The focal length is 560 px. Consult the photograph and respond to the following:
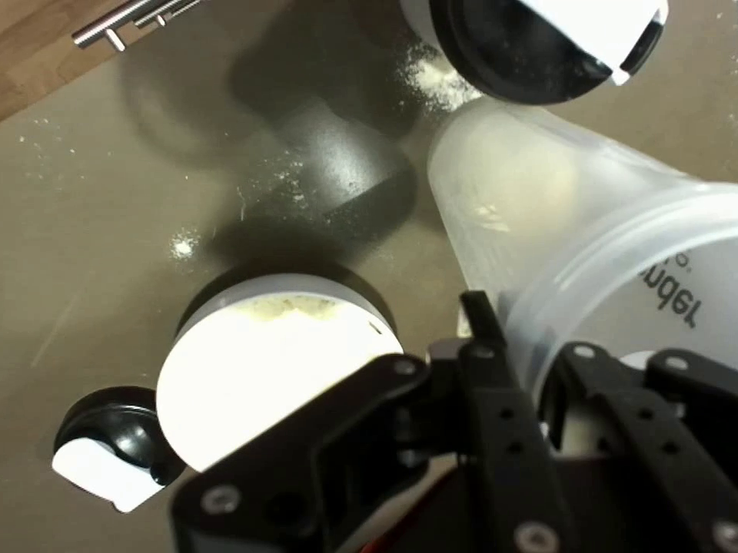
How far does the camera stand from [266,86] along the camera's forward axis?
13.90 inches

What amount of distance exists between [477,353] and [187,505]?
0.220 feet

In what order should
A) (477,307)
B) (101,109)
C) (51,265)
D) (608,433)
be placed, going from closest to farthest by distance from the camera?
1. (608,433)
2. (477,307)
3. (101,109)
4. (51,265)

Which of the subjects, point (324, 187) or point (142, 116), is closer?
point (142, 116)

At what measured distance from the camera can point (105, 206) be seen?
0.369m

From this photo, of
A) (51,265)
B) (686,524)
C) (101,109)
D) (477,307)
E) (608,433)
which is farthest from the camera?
(51,265)

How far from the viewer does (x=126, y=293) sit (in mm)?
397

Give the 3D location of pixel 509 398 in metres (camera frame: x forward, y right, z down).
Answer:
(0.104, 0.026, 0.023)

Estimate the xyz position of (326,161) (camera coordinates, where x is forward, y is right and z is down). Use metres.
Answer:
(0.380, -0.028, -0.077)

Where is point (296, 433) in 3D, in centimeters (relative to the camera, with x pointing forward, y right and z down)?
(10.1, -1.3, 2.8)

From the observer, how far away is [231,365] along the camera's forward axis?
0.361 m

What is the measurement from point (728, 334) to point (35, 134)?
36.8 centimetres

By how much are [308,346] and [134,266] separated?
0.131 meters

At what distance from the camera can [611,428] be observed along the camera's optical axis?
3.90 inches

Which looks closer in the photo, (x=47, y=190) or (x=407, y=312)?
(x=47, y=190)

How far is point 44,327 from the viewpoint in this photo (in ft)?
1.307

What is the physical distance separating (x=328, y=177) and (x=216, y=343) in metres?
0.131

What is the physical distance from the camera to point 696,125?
1.358 ft

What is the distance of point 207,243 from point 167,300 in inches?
2.07

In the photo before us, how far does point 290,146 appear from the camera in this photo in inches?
14.61

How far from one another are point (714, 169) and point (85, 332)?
48.8 centimetres

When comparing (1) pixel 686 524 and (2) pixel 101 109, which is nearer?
(1) pixel 686 524

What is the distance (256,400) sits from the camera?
379 millimetres
